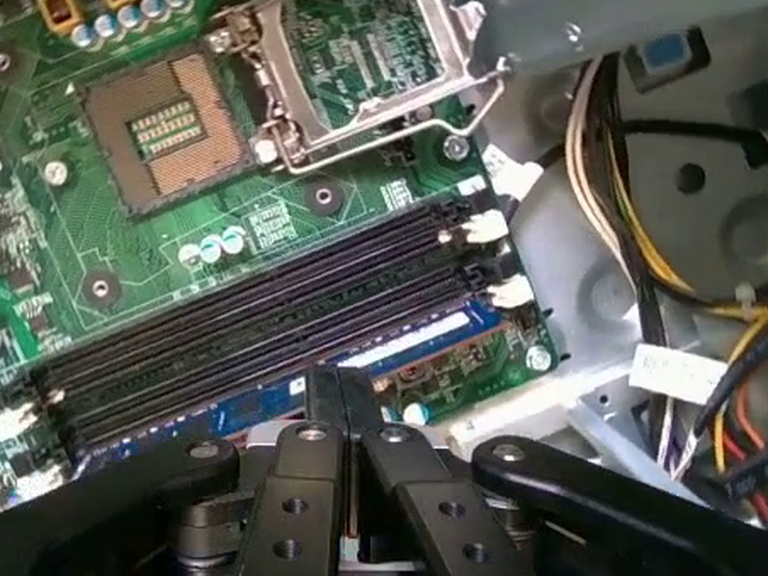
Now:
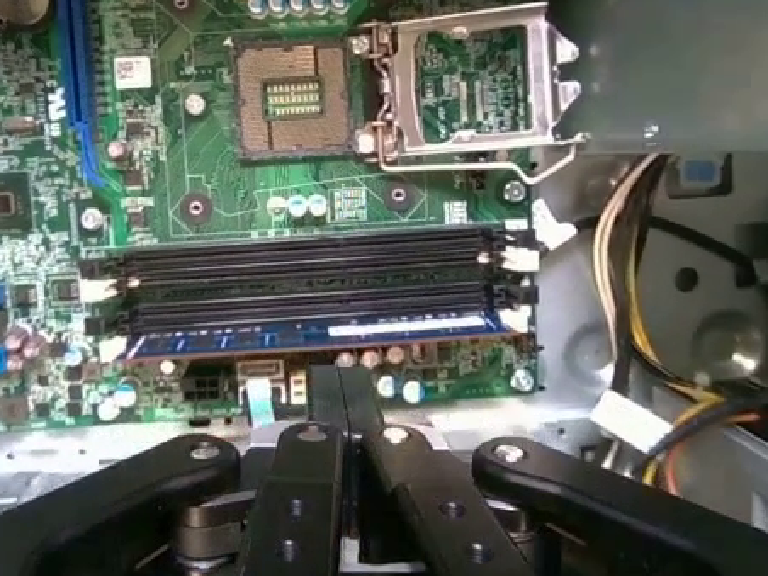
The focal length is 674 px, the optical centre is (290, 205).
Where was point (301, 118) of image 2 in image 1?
[182, 146]
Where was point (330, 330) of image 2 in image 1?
[292, 386]
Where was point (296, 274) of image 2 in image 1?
[238, 325]
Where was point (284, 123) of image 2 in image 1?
[165, 159]
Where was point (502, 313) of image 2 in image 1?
[487, 293]
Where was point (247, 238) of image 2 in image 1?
[169, 303]
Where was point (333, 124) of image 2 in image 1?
[221, 142]
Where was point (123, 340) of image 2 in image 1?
[60, 469]
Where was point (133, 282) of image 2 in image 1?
[57, 396]
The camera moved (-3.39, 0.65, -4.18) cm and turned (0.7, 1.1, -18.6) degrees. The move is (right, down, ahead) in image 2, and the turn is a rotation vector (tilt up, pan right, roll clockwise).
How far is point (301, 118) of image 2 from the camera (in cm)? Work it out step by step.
Match in image 1: (182, 146)
Lens distortion: small
Without the rotation = (182, 146) rotated by (-0.7, -1.1, 18.6) degrees = (192, 120)
Shift in x = 192 - 301 = -109 px
Pixels from centre = 192 - 290 = -98 px
Depth = (focal length · move right - pixels from centre · move ahead) / shift = (674 · (-3.39) - (-98) · (-4.18)) / (-109) = (-2284.86 - 409.64) / (-109) = -2694.5 / (-109) = 24.7 cm
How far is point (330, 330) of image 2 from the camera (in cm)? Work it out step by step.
Match in image 1: (292, 386)
Lens distortion: small
Without the rotation = (292, 386) rotated by (-0.7, -1.1, 18.6) degrees = (220, 384)
Shift in x = 220 - 330 = -110 px
Pixels from centre = 220 - 290 = -70 px
Depth = (focal length · move right - pixels from centre · move ahead) / shift = (674 · (-3.39) - (-70) · (-4.18)) / (-110) = (-2284.86 - 292.6) / (-110) = -2577.46 / (-110) = 23.4 cm
